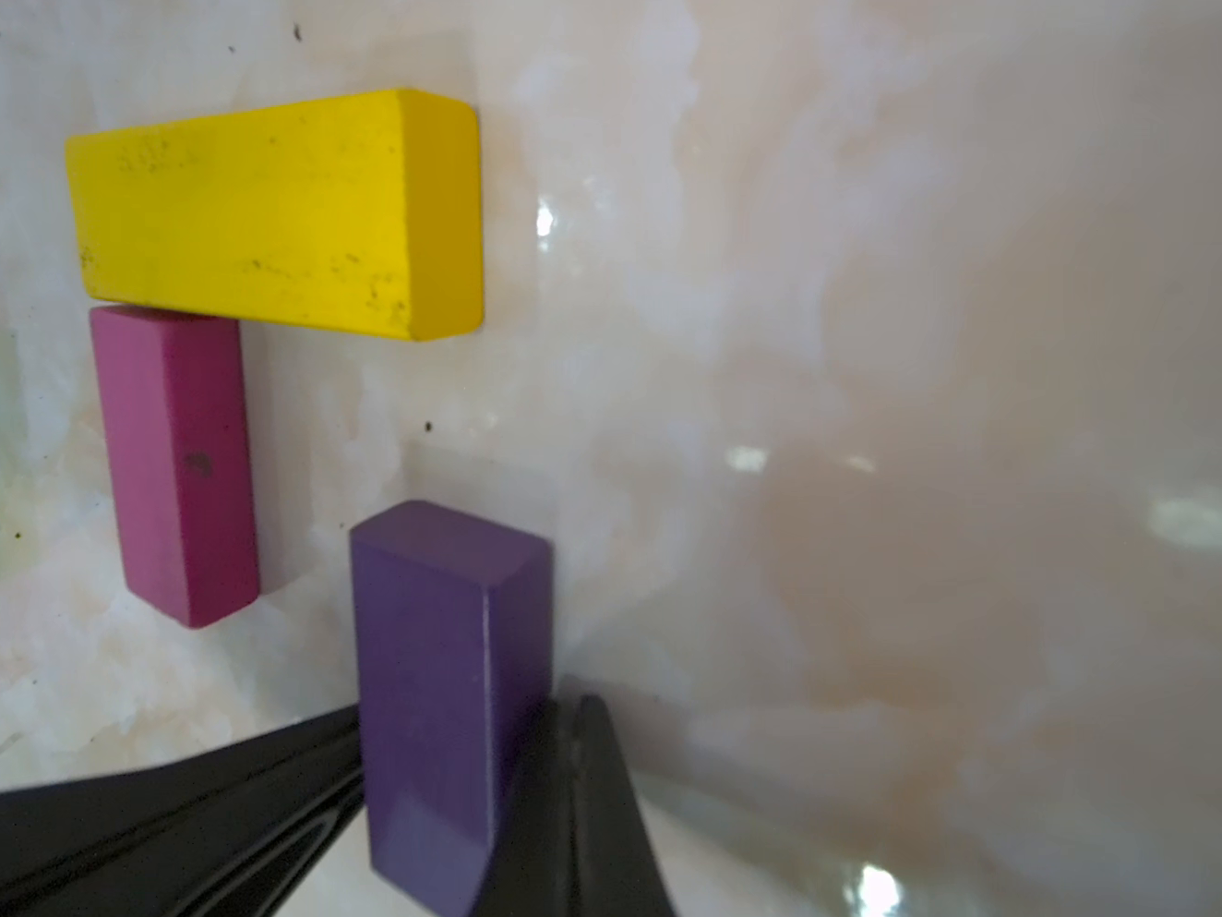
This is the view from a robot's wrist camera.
max dimension of the pink bar near (168, 355): 6.0 cm
the pink bar near (168, 355) width: 3.0 cm
